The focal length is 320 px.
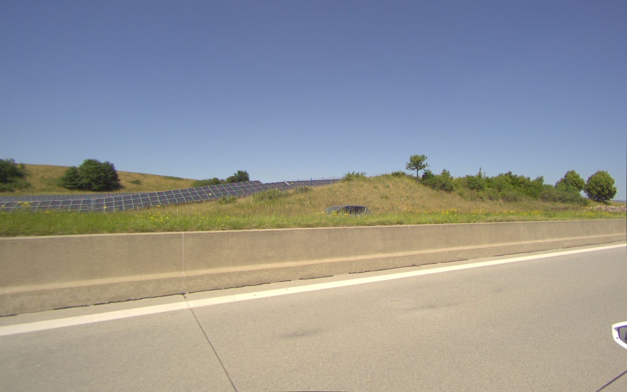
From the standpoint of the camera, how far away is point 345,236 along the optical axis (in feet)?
22.4

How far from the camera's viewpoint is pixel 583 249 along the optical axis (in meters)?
10.4

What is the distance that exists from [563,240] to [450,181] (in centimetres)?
4652

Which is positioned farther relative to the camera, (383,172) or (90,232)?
(383,172)

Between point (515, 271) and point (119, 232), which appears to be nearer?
point (119, 232)

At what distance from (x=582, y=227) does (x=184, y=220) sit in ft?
47.5

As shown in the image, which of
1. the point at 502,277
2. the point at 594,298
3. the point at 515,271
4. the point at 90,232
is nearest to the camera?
the point at 90,232

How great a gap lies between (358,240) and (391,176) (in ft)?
160

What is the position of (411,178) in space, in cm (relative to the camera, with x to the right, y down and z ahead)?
(1667, -327, 5622)

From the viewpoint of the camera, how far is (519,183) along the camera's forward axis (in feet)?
222

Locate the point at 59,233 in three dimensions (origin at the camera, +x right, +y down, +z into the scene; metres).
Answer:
(-3.56, 0.47, 4.47)

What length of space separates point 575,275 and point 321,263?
5.31 m

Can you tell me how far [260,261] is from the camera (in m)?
5.78

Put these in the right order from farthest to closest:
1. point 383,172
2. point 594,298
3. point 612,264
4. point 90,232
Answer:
1. point 383,172
2. point 612,264
3. point 594,298
4. point 90,232

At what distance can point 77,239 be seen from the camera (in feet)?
14.7

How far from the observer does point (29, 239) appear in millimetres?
4251

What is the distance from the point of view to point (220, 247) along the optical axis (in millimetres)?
5481

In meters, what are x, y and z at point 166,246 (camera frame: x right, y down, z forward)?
(-2.34, 0.72, 5.05)

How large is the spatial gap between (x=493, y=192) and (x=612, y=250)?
5469 centimetres

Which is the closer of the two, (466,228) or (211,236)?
(211,236)

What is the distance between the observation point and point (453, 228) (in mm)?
8590

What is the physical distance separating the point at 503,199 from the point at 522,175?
1260cm

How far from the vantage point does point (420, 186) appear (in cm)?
5363
